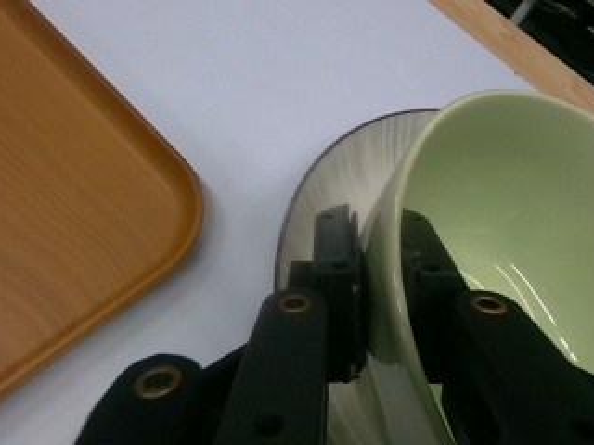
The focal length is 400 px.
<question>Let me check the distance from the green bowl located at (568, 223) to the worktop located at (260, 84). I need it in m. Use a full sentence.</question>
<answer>The green bowl located at (568, 223) and the worktop located at (260, 84) are 0.16 meters apart.</answer>
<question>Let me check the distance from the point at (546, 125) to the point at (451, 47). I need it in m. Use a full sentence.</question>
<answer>The point at (546, 125) and the point at (451, 47) are 0.16 meters apart.</answer>
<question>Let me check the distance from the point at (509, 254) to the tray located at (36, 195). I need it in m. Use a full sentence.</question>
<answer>The point at (509, 254) and the tray located at (36, 195) are 0.19 meters apart.</answer>
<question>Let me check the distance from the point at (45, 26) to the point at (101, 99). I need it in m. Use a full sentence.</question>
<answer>The point at (45, 26) and the point at (101, 99) are 0.04 meters apart.</answer>
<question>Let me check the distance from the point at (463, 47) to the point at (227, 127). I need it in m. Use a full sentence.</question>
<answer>The point at (463, 47) and the point at (227, 127) are 0.19 meters apart.</answer>
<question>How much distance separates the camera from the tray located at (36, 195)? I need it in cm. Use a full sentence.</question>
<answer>In camera coordinates, the tray located at (36, 195) has a depth of 16 centimeters.</answer>
